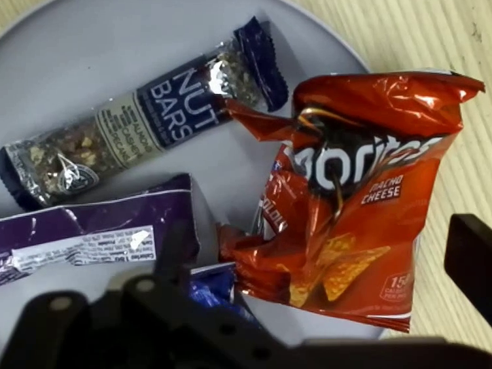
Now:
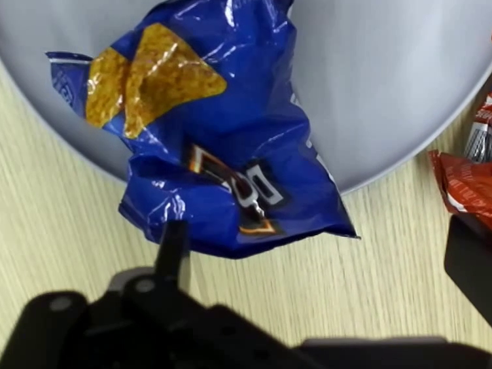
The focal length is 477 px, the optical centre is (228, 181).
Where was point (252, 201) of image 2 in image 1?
out of view
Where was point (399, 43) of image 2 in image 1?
hidden
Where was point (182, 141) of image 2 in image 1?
out of view
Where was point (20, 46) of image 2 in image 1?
hidden
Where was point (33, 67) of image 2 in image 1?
hidden
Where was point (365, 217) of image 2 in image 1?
out of view
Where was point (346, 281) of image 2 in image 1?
out of view
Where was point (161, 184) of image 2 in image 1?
out of view
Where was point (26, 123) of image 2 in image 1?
out of view
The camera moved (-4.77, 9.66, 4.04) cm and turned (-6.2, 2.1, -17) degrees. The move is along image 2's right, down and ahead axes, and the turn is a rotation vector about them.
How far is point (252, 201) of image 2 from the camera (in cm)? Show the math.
In image 1: out of view, so can't triangulate
Depth ~ 20.0 cm
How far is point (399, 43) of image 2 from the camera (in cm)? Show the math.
In image 1: hidden, so can't triangulate
Depth ~ 24.0 cm
